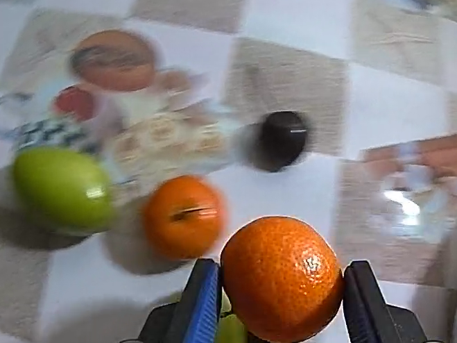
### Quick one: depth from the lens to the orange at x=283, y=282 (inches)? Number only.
4.4

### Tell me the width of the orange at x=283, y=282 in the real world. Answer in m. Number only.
0.033

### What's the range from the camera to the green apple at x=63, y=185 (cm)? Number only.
16.2

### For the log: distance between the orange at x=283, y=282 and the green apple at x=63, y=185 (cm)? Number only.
10.7

